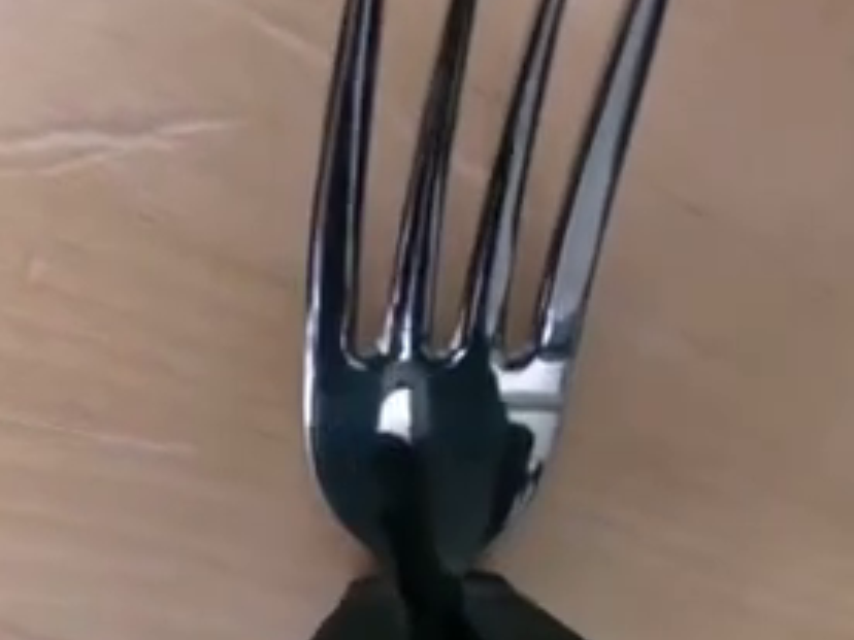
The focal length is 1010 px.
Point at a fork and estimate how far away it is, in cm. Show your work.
Location: (434, 418)
Endpoints: (303, 376), (555, 440)
Size in pixels = sqrt((555 - 303)^2 + (440 - 376)^2) = 260 px
True size ≈ 2.5 cm
Depth = focal length * true size / size in pixels = 1010 * 2.5 / 260 = 9.7 cm
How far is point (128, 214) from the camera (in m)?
0.089
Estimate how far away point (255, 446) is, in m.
0.097
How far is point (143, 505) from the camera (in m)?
0.098
